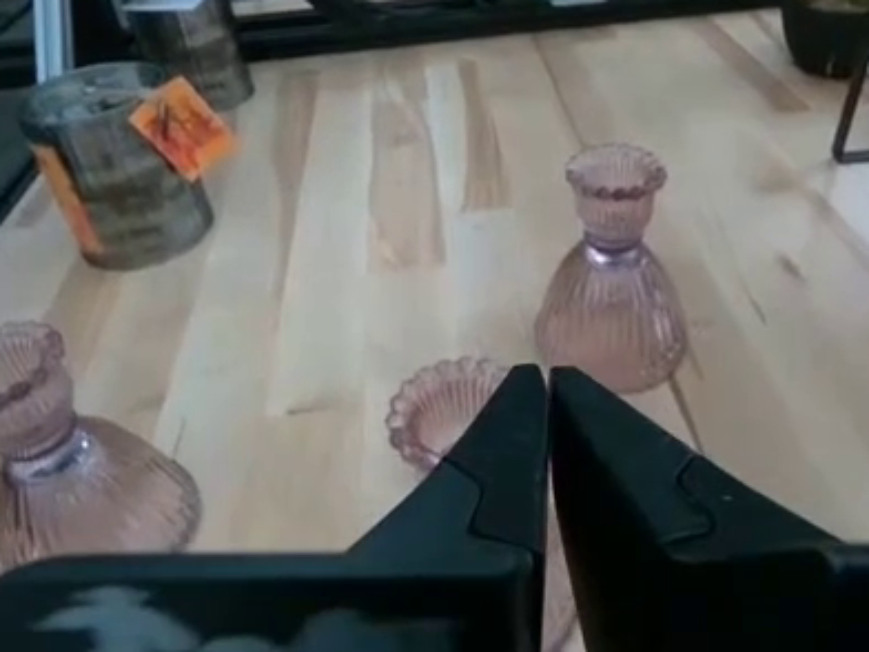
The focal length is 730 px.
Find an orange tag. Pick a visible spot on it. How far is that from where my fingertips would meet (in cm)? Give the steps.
Where the fingertips would meet: at (560, 404), depth ~ 10.9 cm
Orange tag: at (176, 120), depth ~ 37.6 cm
Forward = object depth - fingertip depth = 37.6 - 10.9 = 26.7 cm
Right of the fingertips ~ -17.5 cm
Down from the fingertips ~ -10.2 cm
Total distance = sqrt(forward**2 + right**2 + down**2) = sqrt(26.7**2 + (-17.5)**2 + (-10.2)**2) = 33.5 cm
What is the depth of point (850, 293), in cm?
34.7
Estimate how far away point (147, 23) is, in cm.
49.3
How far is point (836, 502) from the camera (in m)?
0.26
